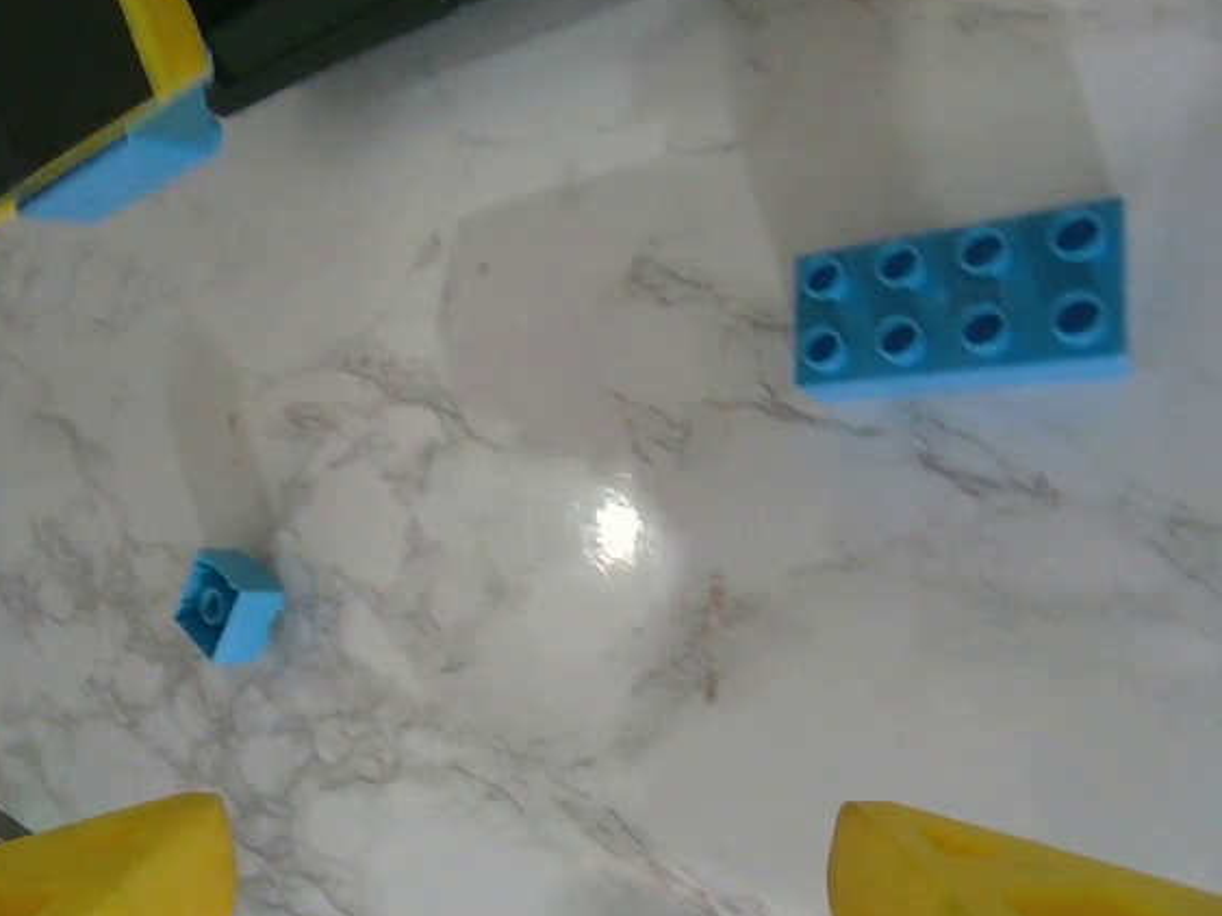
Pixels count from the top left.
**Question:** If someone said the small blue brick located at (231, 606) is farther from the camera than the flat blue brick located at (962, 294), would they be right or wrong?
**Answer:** right

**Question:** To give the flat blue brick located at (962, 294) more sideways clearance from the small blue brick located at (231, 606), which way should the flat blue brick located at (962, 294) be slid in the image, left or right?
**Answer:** right

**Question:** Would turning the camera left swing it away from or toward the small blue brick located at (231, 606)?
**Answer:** toward

